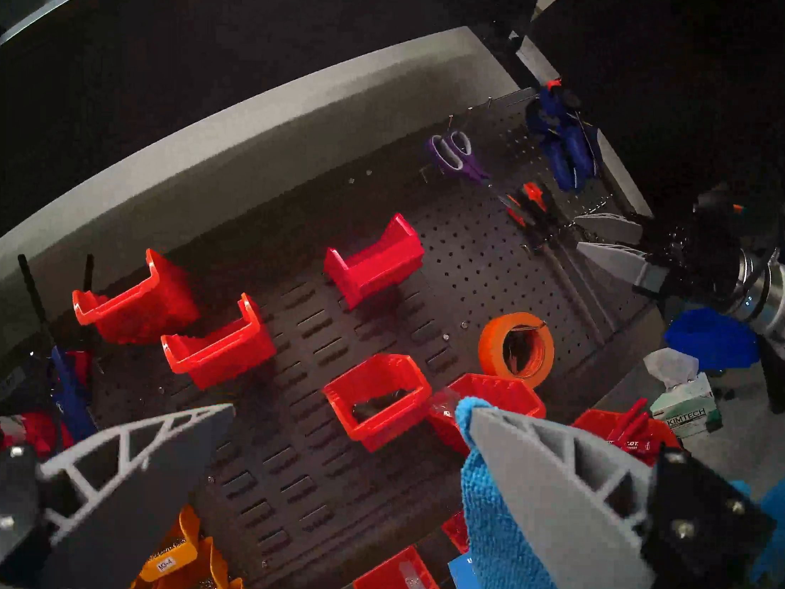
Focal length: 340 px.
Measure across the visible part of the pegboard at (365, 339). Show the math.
True size ≈ 63.5 cm
Edges: (212, 464), (511, 220)
Size in pixels = √((511 − 212)² + (464 − 220)²) = 386 px
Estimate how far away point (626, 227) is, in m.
0.352
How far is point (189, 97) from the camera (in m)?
0.480
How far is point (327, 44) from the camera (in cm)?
52.3
